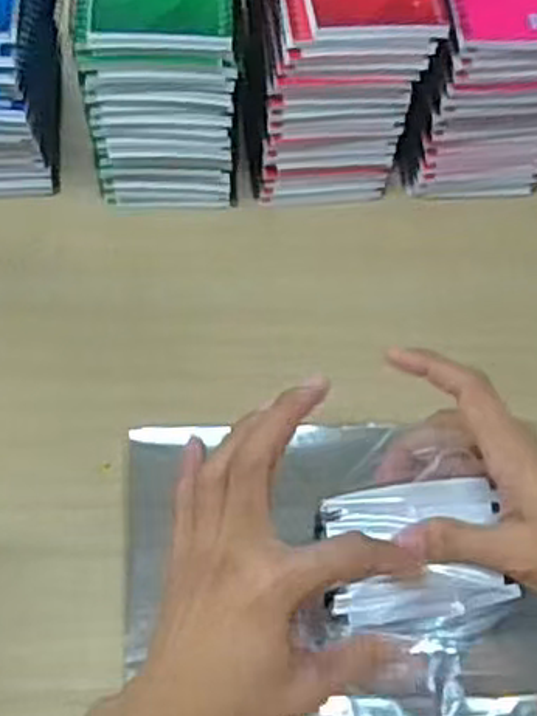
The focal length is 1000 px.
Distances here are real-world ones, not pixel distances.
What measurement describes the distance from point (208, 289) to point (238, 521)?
28.3cm

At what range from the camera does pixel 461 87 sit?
2.020 feet

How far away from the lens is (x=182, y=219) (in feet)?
2.340

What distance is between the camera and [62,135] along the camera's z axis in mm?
753

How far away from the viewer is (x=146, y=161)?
66.5cm

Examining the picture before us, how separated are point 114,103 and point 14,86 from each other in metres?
0.060

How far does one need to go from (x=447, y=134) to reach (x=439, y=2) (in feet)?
0.371

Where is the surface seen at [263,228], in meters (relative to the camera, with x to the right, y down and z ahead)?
(-0.004, -0.094, 0.714)

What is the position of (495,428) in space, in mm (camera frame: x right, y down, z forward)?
(103, 31, 462)

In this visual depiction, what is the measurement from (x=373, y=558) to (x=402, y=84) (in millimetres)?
317

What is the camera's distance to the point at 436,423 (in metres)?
0.515

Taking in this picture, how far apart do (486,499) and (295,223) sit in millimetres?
300

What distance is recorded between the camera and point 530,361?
693mm

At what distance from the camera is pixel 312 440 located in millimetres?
575

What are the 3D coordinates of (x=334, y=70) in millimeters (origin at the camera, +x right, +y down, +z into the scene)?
(40, -174, 591)

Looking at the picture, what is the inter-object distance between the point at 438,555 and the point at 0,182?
0.418 m

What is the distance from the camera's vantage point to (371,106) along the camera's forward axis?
24.98 inches

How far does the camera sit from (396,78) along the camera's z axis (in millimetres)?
607
